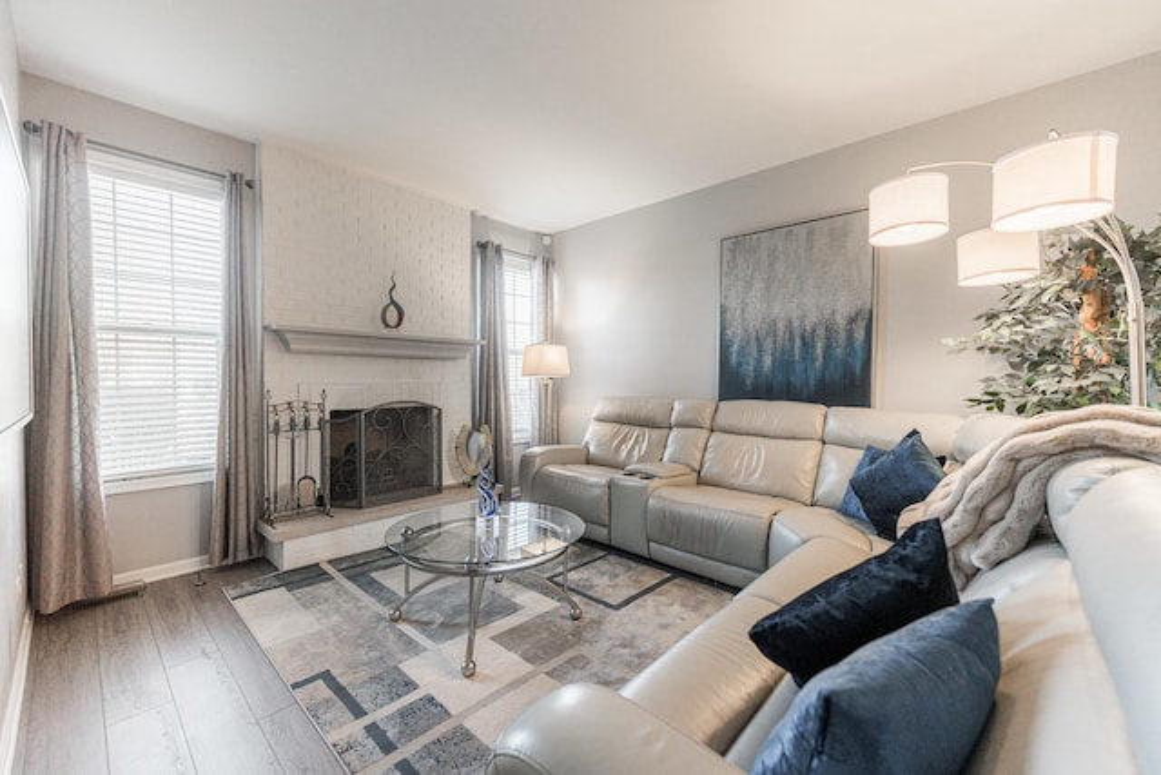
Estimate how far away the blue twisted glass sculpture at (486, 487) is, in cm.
260.4
